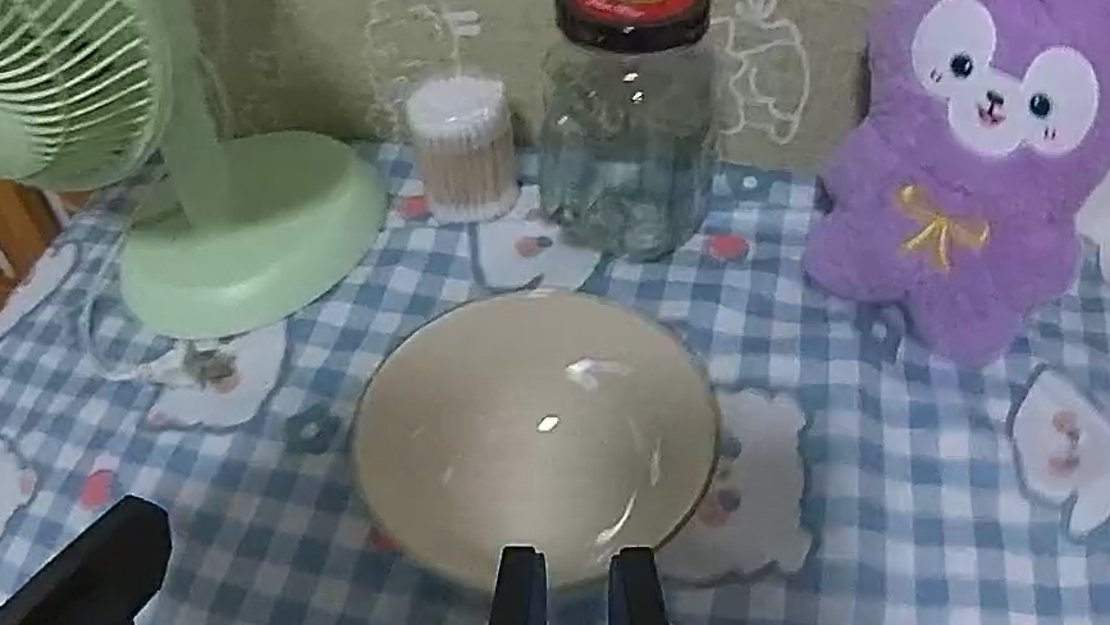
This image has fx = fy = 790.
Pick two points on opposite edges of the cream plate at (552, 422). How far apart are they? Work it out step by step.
Real size ≈ 12.8 cm
Edge pixels: (352, 445), (718, 433)
Size in the image = √((718 - 352)² + (445 - 433)²) = 366 px
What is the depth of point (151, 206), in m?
0.44
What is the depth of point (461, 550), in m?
0.26
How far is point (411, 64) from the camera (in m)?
0.45
